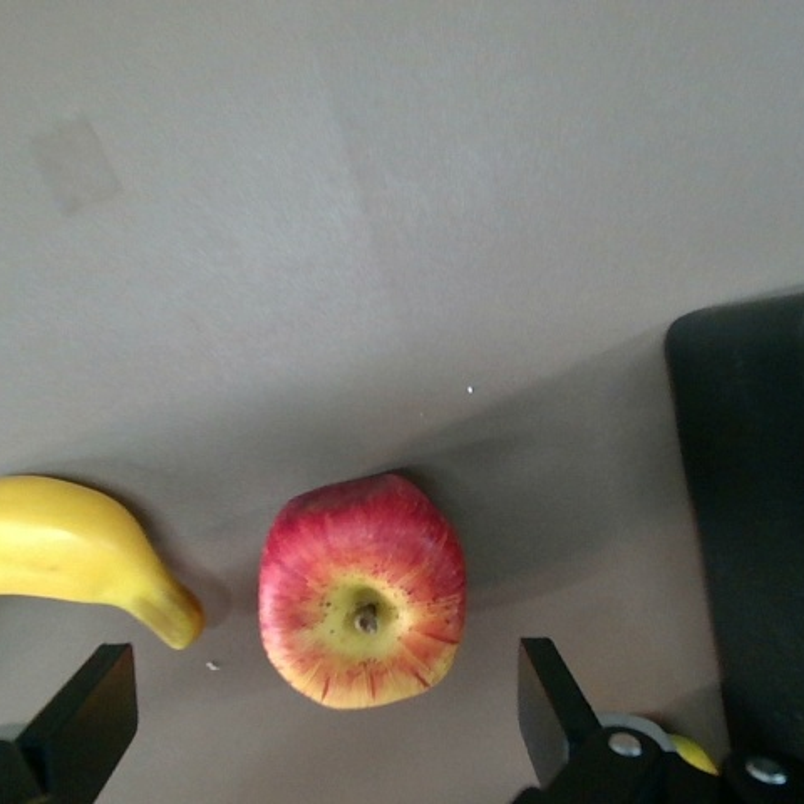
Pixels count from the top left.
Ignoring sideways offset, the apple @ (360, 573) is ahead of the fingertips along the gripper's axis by 0.8 inches.
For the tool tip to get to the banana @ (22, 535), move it 4.0 inches to the left, 0.7 inches up and 1.8 inches forward.
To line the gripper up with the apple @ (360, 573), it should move 0.3 inches to the right and 0.5 inches up.
